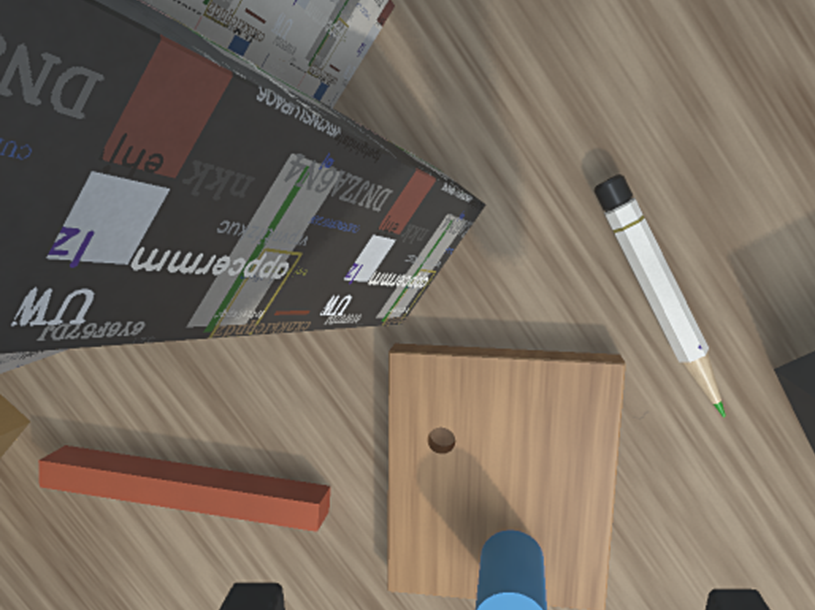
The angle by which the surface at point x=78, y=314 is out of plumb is 17 degrees.
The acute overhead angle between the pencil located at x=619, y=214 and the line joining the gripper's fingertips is 61 degrees.
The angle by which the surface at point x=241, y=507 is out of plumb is 90 degrees.
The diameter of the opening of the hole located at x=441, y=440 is 1 centimeter.
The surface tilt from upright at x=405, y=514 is 90 degrees.
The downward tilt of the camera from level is 76 degrees.
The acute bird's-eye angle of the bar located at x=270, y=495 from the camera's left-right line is 5 degrees.
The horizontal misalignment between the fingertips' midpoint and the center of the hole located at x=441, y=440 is 2 centimeters.
